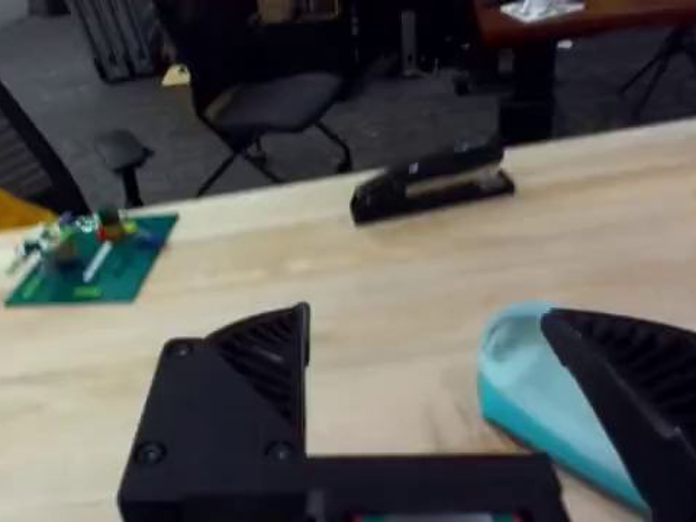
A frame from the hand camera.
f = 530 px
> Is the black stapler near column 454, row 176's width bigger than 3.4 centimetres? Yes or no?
Yes.
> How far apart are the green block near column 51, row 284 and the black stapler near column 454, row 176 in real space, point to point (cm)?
About 45.7 centimetres.
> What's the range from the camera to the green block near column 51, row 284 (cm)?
About 58.3 centimetres.
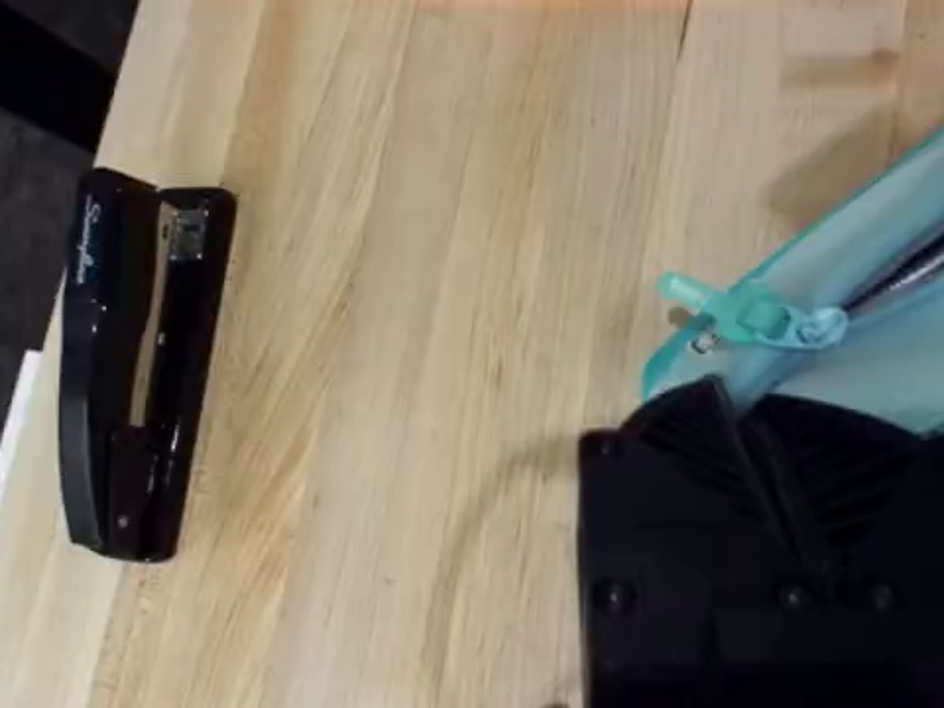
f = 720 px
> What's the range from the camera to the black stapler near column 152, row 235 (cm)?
About 32.9 centimetres.
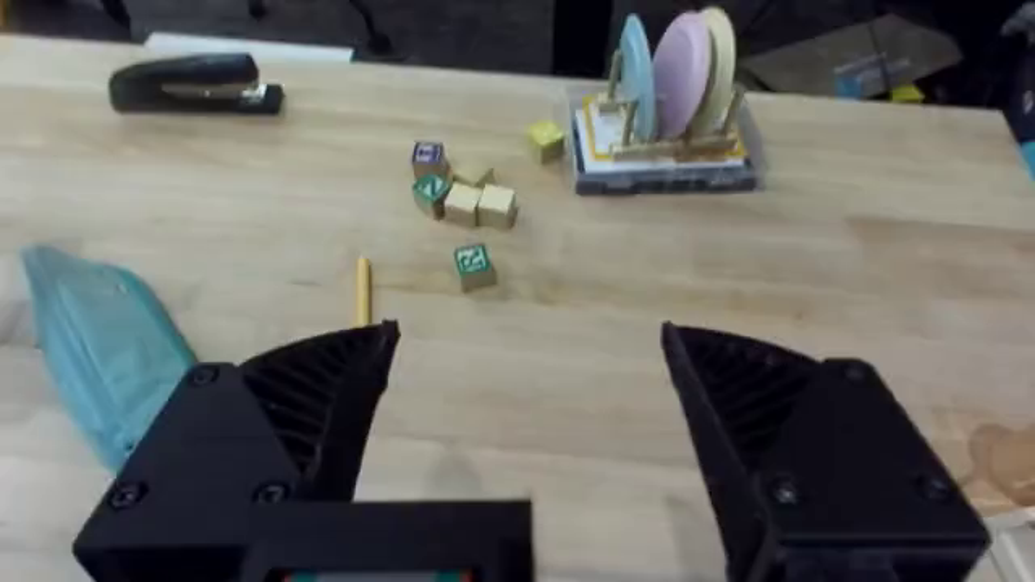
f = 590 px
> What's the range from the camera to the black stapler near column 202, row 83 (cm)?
About 64.1 centimetres.
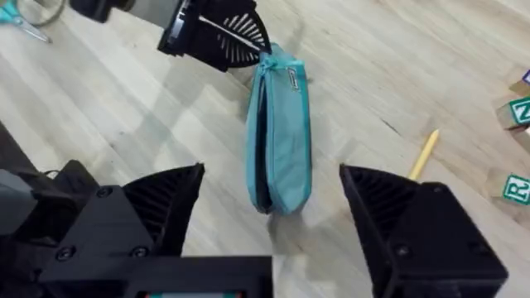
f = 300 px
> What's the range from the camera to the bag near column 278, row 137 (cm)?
About 37.4 centimetres.
